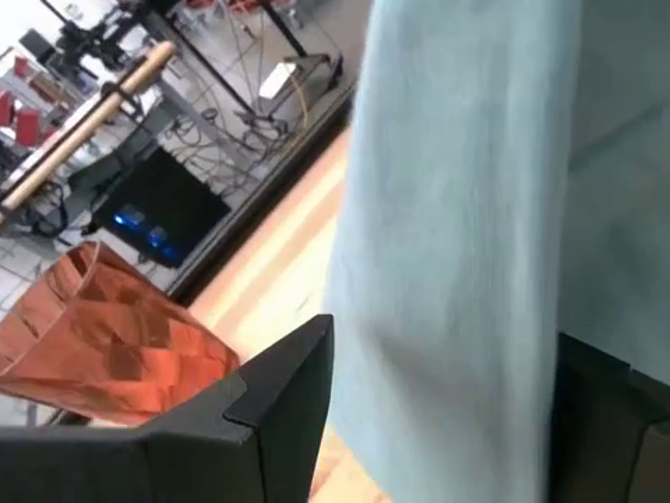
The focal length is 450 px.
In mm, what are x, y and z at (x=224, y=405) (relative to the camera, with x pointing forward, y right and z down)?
(64, -15, 21)

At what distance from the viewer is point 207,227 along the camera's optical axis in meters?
2.560

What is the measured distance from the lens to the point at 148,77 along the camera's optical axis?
2.107 metres

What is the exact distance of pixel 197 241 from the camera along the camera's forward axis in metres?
2.557

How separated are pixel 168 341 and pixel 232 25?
363.3 centimetres

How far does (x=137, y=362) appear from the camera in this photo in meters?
0.252

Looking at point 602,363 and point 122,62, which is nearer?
point 602,363

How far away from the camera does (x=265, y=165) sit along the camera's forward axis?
8.633 feet

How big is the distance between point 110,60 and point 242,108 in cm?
79.0

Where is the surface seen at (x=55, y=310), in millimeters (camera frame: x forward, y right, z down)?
(276, -162, 35)

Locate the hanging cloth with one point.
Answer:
(485, 210)

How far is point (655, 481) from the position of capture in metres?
0.052

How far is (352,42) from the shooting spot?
296.8cm

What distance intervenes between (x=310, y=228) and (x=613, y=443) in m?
0.299

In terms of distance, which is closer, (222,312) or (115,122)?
(222,312)

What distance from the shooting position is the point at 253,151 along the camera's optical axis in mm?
2742

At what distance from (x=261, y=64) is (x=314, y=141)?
318.6 centimetres
